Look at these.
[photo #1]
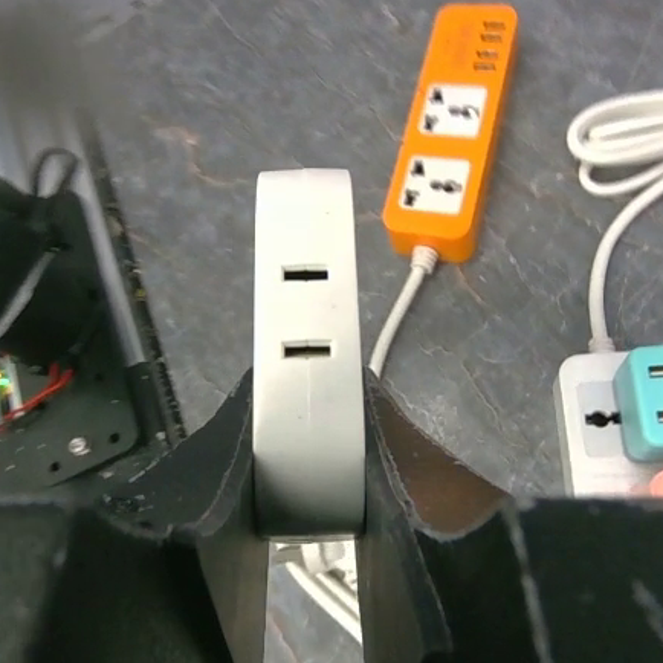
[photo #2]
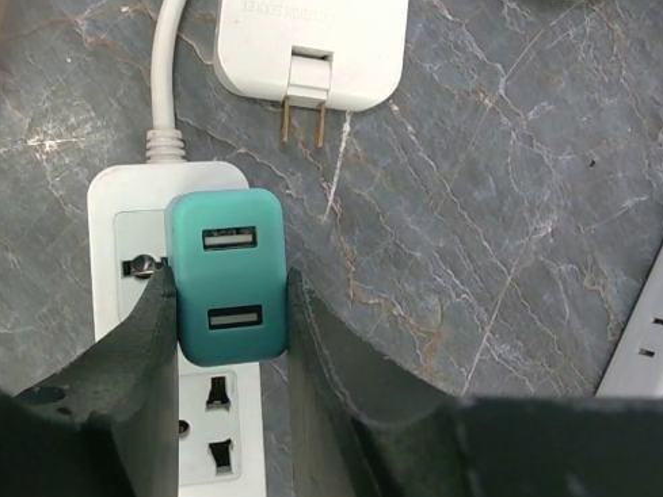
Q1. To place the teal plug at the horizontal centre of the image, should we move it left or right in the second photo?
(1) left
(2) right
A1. (2) right

